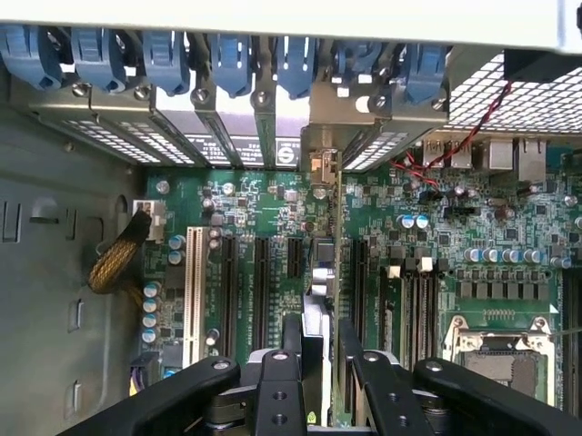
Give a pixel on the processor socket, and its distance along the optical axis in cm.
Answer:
[502, 358], 23.0 cm

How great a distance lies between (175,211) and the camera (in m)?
0.228

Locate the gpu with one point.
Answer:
(324, 272)

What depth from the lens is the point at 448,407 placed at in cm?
9.5

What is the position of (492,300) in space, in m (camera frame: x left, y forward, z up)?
(-0.132, 0.233, -0.051)

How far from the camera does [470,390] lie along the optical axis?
0.294ft

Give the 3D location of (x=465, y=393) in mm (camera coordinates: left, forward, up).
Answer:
(-44, 90, -44)

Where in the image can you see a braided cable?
(119, 258)

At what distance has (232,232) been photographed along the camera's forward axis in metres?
0.229

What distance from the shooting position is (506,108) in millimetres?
163

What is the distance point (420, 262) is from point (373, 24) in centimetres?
16.4

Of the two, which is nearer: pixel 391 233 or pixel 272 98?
pixel 272 98

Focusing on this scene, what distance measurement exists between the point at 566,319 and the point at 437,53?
0.221 meters

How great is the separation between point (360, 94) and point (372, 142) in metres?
0.030

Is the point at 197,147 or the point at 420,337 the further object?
the point at 420,337

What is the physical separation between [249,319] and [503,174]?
0.597ft

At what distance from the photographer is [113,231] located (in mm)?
201

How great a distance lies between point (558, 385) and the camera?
0.233 metres

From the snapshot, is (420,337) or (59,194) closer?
(59,194)

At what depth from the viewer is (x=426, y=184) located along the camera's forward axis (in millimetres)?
233
